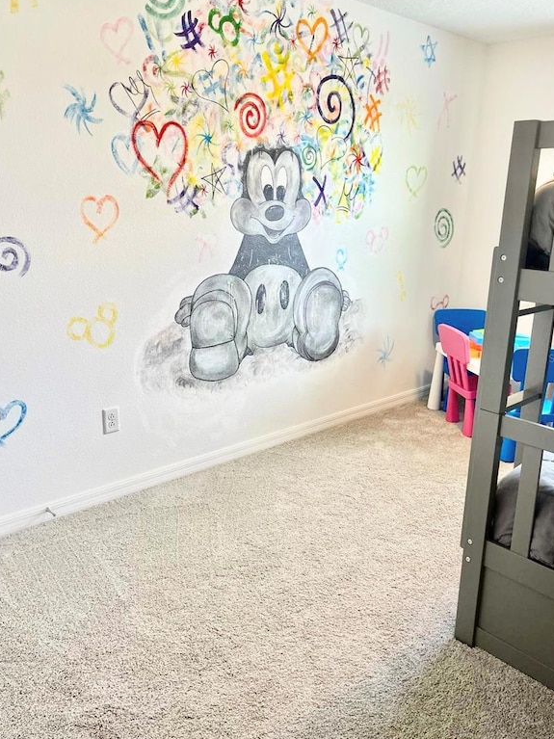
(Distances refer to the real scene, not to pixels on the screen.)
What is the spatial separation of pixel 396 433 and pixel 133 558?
5.53 feet

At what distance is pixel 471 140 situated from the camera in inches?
154

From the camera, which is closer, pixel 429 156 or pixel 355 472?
pixel 355 472

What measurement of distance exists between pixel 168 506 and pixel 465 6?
267 centimetres

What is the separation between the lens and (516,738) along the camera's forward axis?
1.62 m

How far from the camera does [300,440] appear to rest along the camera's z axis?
3.41m

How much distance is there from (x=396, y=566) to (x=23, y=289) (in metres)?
1.66

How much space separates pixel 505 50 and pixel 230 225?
6.96 feet

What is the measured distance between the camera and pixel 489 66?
150 inches

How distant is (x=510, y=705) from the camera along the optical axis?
1720 millimetres

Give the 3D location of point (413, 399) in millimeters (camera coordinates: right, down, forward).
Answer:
(857, 187, 4075)

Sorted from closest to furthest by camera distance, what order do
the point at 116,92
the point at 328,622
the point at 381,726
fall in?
the point at 381,726 → the point at 328,622 → the point at 116,92

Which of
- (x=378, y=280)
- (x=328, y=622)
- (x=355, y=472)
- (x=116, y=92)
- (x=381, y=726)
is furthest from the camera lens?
(x=378, y=280)

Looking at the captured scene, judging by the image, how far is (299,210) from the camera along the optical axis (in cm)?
313

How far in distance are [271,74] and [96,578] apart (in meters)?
2.18

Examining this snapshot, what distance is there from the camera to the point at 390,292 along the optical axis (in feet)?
12.2

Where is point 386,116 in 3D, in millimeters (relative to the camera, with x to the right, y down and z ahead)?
(575, -1326, 3381)

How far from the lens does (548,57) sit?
11.6 feet

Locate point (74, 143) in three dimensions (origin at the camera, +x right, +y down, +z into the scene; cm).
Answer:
(-73, -82, 236)

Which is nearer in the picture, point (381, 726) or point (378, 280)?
point (381, 726)

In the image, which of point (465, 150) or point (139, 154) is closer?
point (139, 154)

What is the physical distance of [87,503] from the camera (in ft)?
8.85

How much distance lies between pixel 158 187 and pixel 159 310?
502 millimetres
